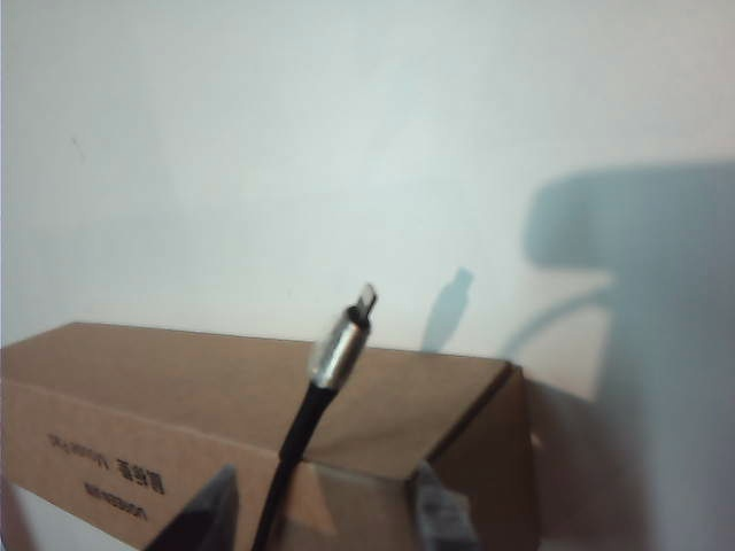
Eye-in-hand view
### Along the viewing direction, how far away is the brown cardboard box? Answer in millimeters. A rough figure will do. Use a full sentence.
The picture puts the brown cardboard box at a depth of 188 millimetres.

